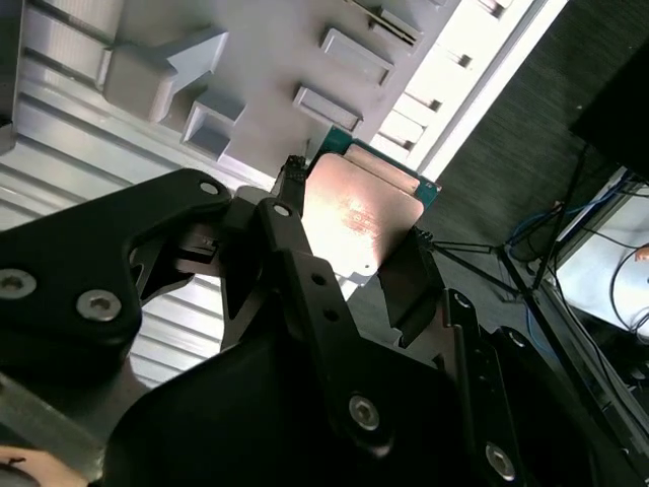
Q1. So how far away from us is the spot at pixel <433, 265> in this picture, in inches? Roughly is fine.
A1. approx. 5 in

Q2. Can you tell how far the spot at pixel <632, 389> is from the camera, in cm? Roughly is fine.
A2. approx. 169 cm

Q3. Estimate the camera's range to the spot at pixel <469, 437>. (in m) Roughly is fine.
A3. approx. 0.07 m

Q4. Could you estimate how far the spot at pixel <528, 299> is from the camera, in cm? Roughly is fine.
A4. approx. 105 cm

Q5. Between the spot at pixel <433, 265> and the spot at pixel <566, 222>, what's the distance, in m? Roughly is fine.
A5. approx. 1.18 m

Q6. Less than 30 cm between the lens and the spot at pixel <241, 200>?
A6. yes

